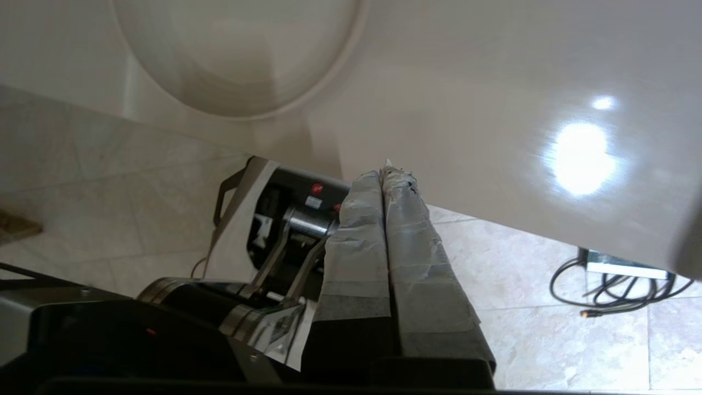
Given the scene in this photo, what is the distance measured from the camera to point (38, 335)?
0.380m

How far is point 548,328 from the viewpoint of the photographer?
1.206 m

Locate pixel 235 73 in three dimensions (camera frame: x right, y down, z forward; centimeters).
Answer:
(-9.4, -9.9, 28.1)

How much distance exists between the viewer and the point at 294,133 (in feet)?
0.931

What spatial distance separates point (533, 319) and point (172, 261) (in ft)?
4.570

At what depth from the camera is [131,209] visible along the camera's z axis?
1.433 meters

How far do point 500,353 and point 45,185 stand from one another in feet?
6.326

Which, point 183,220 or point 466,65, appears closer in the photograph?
point 466,65

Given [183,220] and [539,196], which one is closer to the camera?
[539,196]

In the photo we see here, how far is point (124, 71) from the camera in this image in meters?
0.296

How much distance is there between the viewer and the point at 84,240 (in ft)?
5.009

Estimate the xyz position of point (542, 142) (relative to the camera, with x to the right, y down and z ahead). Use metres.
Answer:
(0.135, -0.040, 0.256)

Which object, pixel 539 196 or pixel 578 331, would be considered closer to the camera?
pixel 539 196

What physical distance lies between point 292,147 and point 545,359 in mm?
1332

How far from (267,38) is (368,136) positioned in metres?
0.107

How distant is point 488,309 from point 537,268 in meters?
0.214

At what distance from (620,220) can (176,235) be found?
1483mm

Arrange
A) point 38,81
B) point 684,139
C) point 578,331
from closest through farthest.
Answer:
1. point 684,139
2. point 38,81
3. point 578,331

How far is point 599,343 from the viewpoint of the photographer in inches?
46.65

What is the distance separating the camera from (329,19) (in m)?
0.261

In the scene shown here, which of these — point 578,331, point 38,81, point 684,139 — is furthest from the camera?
point 578,331

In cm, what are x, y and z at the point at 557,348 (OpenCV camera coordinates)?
(69.8, 51.7, 121.7)

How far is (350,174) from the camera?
284mm
